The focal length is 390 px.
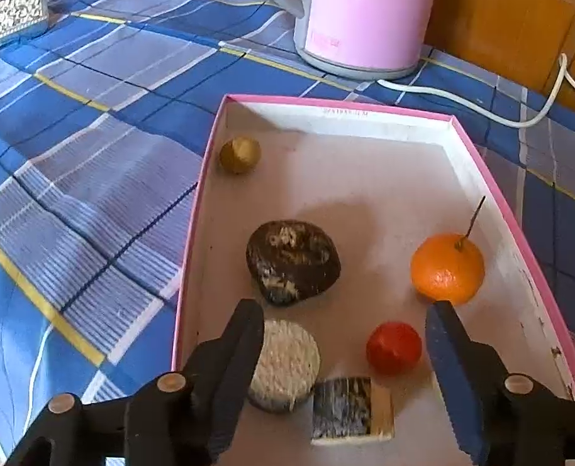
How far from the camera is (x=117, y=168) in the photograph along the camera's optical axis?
0.849 feet

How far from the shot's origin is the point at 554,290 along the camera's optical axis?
219 mm

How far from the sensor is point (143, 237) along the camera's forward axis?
0.726 ft

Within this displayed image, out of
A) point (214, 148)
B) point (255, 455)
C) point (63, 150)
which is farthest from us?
point (63, 150)

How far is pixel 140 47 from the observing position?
40.3 centimetres

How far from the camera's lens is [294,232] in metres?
0.19

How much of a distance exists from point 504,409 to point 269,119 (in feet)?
0.85

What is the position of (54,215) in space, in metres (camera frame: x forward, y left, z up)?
(0.223, 0.156, 0.008)

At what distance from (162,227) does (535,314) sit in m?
0.23

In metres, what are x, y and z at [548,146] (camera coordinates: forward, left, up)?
(0.342, -0.281, 0.092)

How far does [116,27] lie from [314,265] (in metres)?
0.47

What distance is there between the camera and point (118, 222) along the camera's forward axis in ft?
0.74

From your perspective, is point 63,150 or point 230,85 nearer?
point 63,150

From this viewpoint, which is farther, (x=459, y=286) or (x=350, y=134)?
(x=350, y=134)

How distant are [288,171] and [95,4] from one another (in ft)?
1.83

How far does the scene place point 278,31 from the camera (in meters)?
0.45

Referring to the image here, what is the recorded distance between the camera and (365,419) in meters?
0.13

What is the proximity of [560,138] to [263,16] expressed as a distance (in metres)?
0.42

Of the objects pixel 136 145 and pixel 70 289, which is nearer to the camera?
pixel 70 289

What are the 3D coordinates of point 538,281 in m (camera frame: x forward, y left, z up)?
(0.185, -0.141, -0.030)

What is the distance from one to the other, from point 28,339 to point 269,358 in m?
0.14

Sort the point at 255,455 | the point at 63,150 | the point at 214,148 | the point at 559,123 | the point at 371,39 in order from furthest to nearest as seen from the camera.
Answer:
the point at 559,123, the point at 371,39, the point at 63,150, the point at 214,148, the point at 255,455

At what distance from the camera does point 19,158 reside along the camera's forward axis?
257 millimetres
